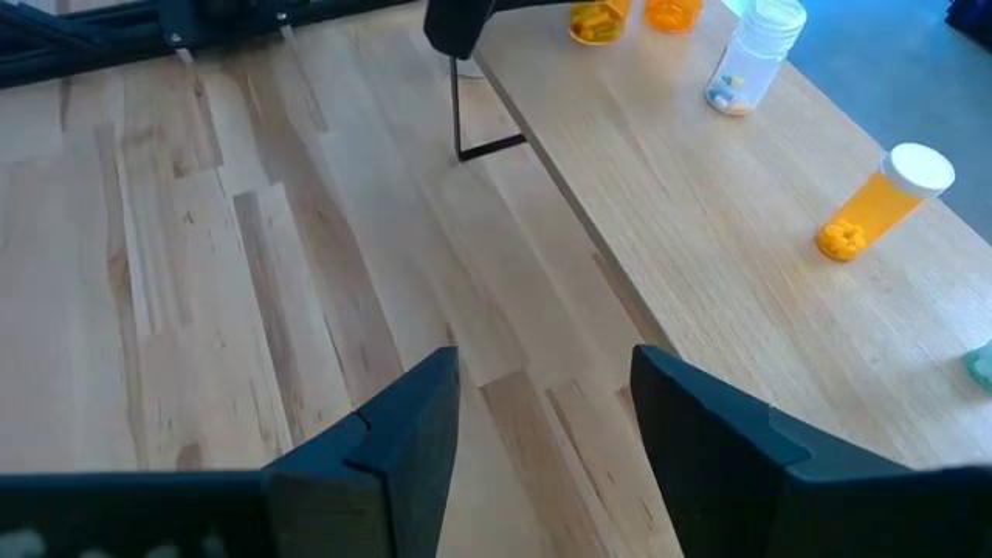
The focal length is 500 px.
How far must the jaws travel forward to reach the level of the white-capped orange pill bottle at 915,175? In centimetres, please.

11.9 centimeters.

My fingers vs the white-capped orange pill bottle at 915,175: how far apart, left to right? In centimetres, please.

Right by 16.5 centimeters.

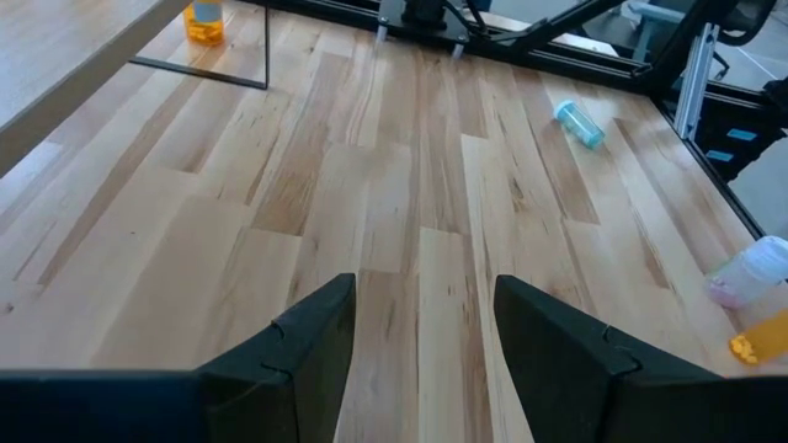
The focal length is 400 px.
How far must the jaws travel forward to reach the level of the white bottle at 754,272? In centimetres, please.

18.3 centimeters.

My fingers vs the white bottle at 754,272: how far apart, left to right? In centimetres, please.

Right by 27.0 centimeters.

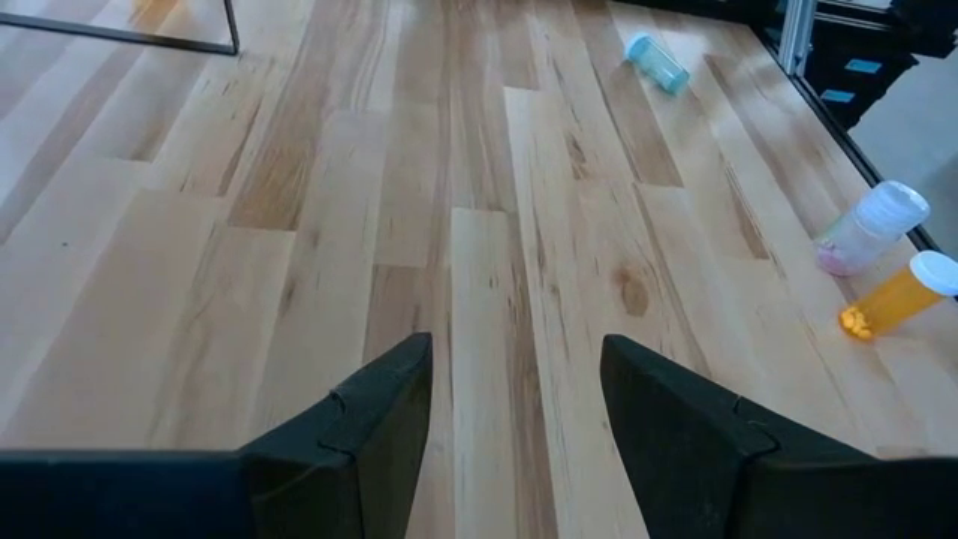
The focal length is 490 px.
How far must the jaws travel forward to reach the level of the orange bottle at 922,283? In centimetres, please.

14.8 centimeters.

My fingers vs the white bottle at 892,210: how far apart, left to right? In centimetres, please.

Right by 23.9 centimeters.

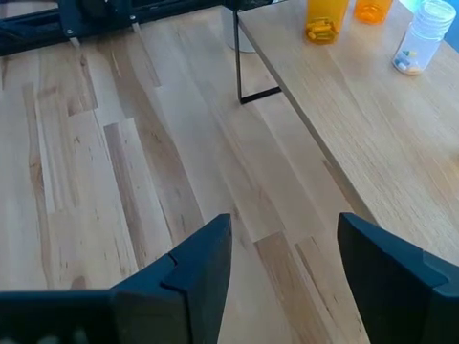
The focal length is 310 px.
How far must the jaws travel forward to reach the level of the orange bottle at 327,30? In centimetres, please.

26.4 centimeters.

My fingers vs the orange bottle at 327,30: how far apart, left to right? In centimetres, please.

Right by 6.1 centimeters.

